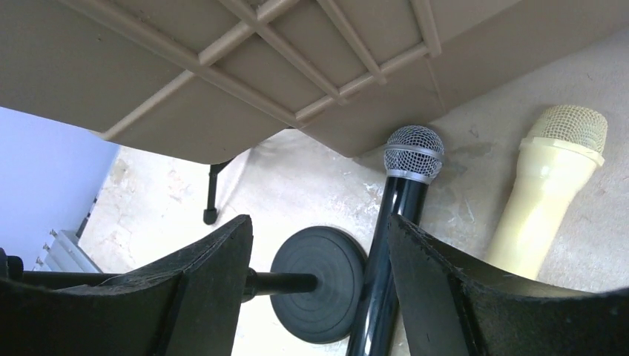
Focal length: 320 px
In the pointing direction, the distance still to close between the jaws and the microphone at 562,146 is 7.6cm.
The lateral offset of the microphone at 562,146 from the gripper fingertips is 16.0cm to the right.
